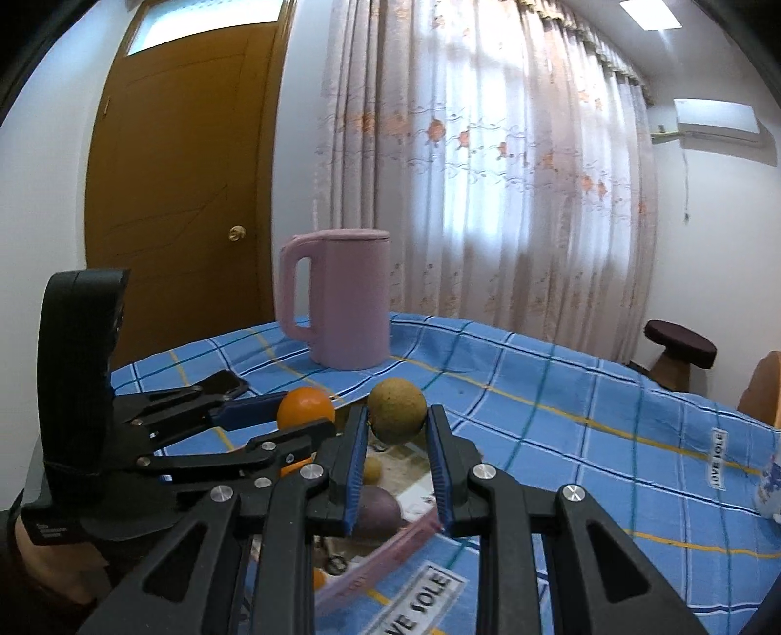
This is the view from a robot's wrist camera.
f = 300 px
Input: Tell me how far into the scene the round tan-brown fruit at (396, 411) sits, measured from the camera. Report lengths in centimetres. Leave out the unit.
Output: 10.9
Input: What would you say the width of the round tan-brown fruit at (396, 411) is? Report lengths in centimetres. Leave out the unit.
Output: 2.3
